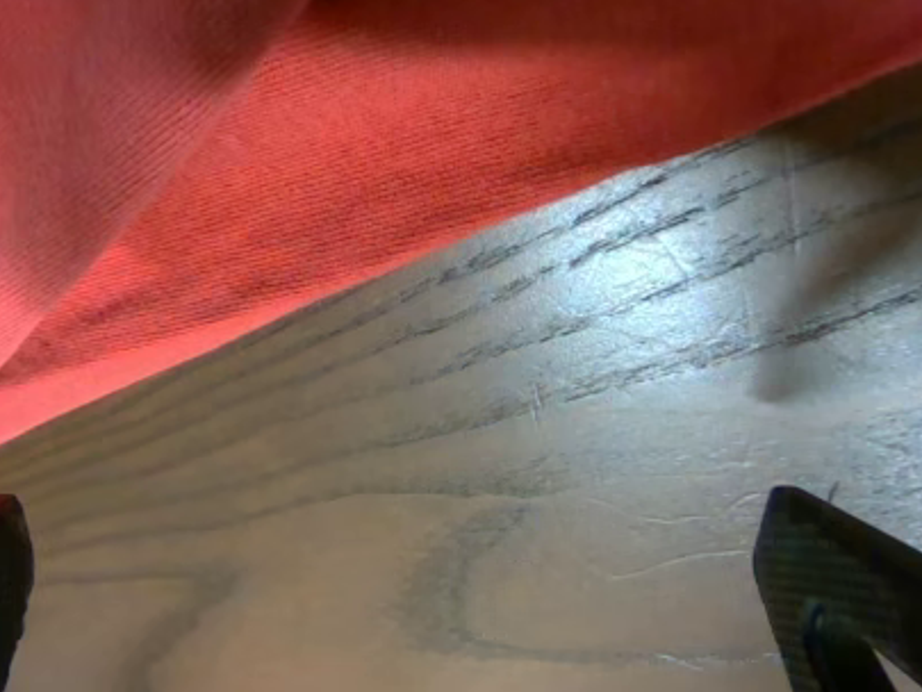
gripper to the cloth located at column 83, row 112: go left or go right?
It's left for the cloth located at column 83, row 112.
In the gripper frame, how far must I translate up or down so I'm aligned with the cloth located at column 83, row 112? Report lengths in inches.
The gripper should go 2.0 in up.
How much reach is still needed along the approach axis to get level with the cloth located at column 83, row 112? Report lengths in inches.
I'd say 1.0 in.
